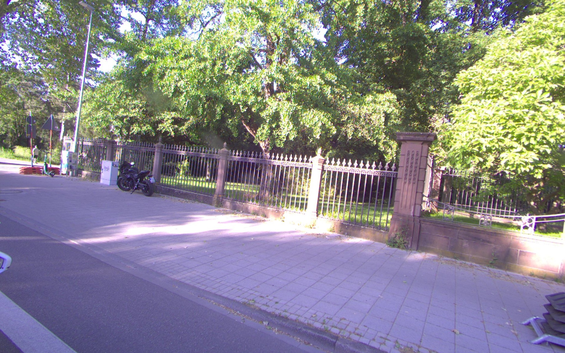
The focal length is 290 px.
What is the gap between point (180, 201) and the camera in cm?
1074

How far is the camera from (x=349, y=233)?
781 cm

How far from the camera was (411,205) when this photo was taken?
6.96 metres

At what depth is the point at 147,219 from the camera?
297 inches

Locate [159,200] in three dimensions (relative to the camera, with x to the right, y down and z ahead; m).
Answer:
(-4.47, 0.57, 10.48)

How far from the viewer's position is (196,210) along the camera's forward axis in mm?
9257

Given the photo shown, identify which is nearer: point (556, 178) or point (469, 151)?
point (469, 151)

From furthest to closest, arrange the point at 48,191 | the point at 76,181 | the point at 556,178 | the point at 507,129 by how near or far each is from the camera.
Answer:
the point at 76,181 > the point at 48,191 > the point at 556,178 > the point at 507,129

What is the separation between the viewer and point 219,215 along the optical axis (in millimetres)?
8860

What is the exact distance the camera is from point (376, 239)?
7467mm

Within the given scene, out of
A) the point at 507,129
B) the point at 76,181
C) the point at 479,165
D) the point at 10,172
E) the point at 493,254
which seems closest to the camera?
the point at 507,129

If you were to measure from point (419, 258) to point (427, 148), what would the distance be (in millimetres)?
2459

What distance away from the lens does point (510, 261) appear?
6073mm

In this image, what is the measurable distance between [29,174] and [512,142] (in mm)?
19005

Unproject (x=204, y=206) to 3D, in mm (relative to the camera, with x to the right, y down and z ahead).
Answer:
(-2766, 737, 10072)

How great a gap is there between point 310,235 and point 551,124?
5002mm

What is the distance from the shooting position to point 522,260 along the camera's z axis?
5.97 metres

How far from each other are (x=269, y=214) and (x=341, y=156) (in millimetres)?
15942

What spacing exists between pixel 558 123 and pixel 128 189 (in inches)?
504

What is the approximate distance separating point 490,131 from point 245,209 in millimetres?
6910

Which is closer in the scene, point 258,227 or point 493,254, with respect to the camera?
point 493,254

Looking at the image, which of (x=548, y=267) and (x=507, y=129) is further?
(x=548, y=267)

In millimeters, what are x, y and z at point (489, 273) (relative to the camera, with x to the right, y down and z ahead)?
(4005, 1669, 5665)
